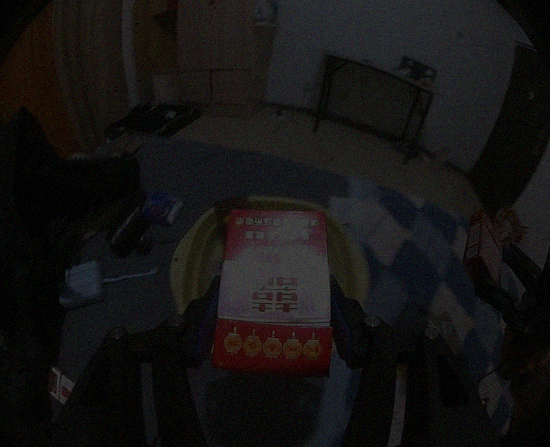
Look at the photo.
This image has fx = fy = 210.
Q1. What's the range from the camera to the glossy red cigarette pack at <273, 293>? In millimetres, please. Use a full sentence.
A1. From where the picture was taken, the glossy red cigarette pack at <273, 293> is about 103 mm away.

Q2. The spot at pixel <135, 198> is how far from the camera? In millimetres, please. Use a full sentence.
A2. From the look of it, the spot at pixel <135, 198> is 360 mm from the camera.

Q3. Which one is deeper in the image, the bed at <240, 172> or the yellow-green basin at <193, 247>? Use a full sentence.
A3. Of the yellow-green basin at <193, 247> and the bed at <240, 172>, the one sitting further away is the bed.

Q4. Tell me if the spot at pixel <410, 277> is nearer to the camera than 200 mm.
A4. no

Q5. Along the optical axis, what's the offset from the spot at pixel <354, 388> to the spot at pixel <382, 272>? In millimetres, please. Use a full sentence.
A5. The depth gap between the spot at pixel <354, 388> and the farther spot at pixel <382, 272> is 105 mm.

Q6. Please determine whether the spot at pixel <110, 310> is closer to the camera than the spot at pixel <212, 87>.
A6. yes

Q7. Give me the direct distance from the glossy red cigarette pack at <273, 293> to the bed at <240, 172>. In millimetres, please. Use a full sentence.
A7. Going straight from the glossy red cigarette pack at <273, 293> to the bed at <240, 172> covers 373 mm.

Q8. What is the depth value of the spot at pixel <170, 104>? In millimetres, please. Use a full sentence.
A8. The spot at pixel <170, 104> has a depth from the camera of 1498 mm.

